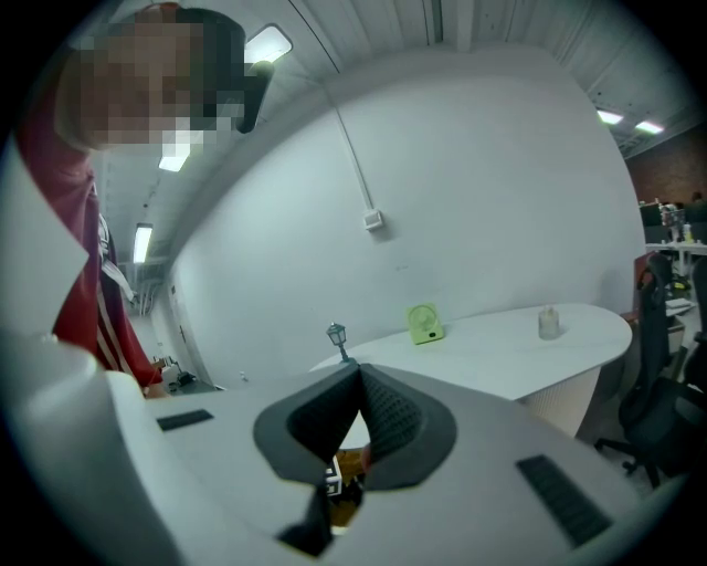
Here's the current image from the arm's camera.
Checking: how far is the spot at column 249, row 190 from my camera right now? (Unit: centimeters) 111.0 cm.
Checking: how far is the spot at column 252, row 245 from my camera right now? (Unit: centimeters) 114.8 cm.
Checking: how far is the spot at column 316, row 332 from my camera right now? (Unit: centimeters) 103.7 cm.
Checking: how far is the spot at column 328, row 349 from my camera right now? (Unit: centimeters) 102.5 cm.
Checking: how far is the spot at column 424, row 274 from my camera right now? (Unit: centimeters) 78.5 cm.
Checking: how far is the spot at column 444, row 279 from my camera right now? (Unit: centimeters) 75.6 cm.
